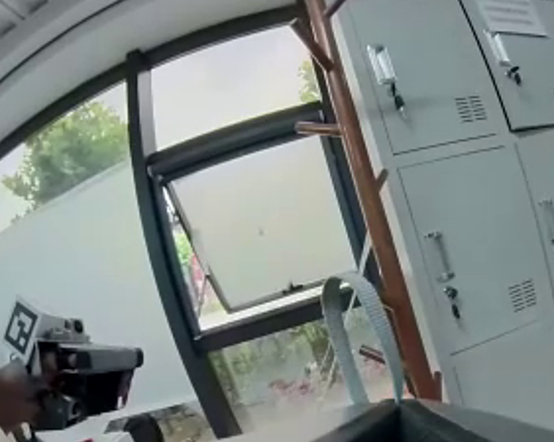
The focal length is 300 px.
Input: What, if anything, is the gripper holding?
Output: Nothing that can be clearly seen.
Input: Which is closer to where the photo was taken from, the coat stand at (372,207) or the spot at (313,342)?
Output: the coat stand at (372,207)
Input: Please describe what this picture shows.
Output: The picture shows a tilted view of a room with grey metal lockers, a brown wooden stand with pegs, and a dark-framed window that is partly open, with a mechanical device at the lower left.
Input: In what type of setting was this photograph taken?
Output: Indoors, beside windows and lockers.
